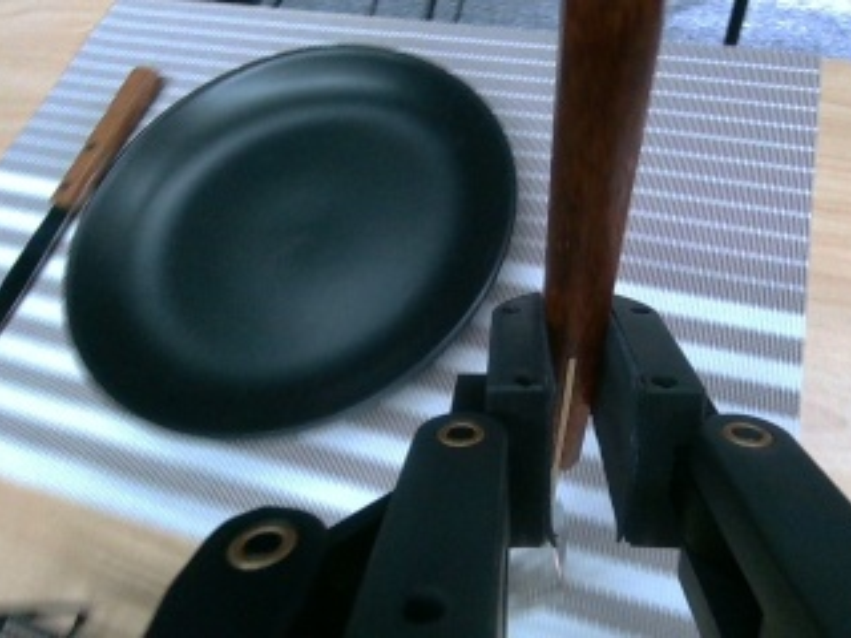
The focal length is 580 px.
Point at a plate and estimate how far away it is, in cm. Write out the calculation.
Location: (288, 227)
Edge pixels: (75, 346), (501, 133)
Size in pixels = √((501 - 75)² + (346 - 133)²) = 476 px
True size ≈ 21.3 cm
Distance = focal length · true size / size in pixels = 580 · 21.3 / 476 = 26.0 cm
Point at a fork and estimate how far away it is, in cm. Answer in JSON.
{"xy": [602, 160], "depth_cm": 7.0}
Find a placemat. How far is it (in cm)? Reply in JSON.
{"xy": [732, 200], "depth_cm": 26.7}
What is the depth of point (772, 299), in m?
0.245
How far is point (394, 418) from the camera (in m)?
0.246
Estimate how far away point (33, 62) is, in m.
0.384
